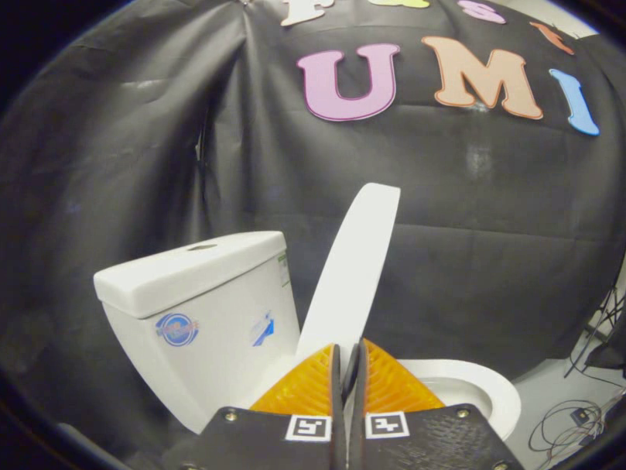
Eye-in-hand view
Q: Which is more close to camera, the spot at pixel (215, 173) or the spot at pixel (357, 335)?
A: The spot at pixel (357, 335)
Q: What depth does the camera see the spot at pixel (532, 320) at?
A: 53.7 centimetres
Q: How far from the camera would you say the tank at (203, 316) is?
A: 26.0 centimetres
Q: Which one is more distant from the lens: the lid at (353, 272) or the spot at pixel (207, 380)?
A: The spot at pixel (207, 380)
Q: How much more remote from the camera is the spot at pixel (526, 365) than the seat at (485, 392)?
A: 26.4 centimetres
